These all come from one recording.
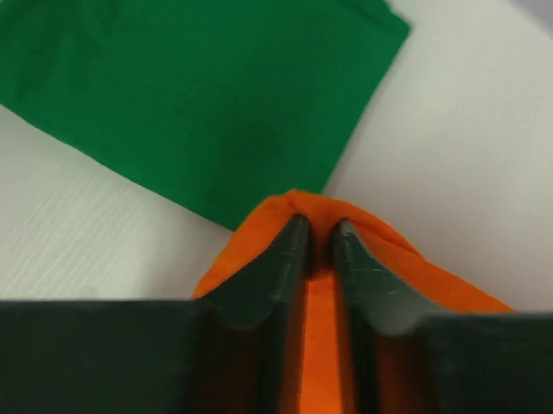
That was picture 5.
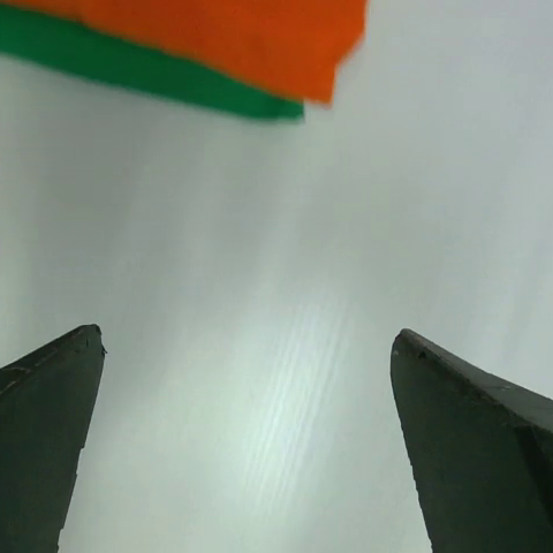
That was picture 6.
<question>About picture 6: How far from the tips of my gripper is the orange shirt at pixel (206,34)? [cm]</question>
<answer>19.8 cm</answer>
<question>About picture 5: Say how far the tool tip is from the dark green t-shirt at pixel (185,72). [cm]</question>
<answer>20.2 cm</answer>
